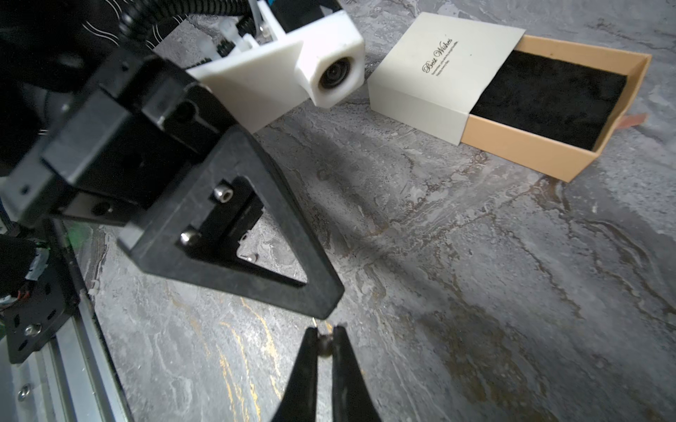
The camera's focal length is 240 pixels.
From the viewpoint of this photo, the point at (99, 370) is twenty-two centimetres away.
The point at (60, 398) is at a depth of twenty-two centimetres.
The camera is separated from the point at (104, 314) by twenty-four centimetres.
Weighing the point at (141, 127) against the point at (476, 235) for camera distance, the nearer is the point at (141, 127).
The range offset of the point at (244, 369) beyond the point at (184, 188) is nine centimetres.
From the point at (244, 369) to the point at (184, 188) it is sixteen centimetres.
